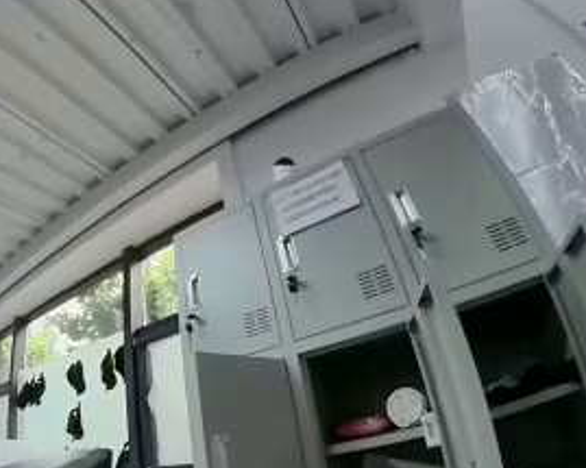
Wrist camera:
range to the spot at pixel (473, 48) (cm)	147.7
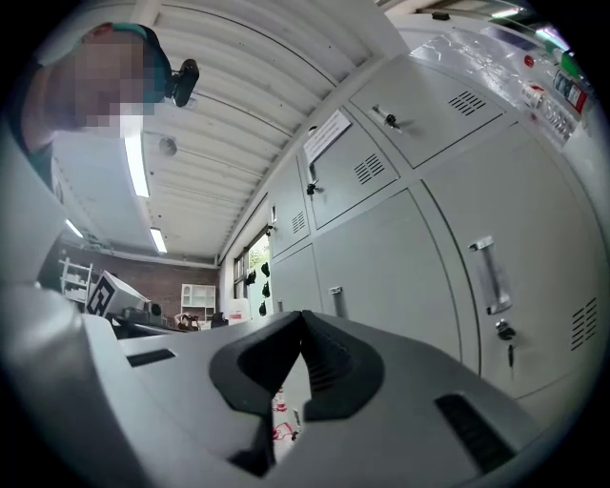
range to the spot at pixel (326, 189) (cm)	42.9
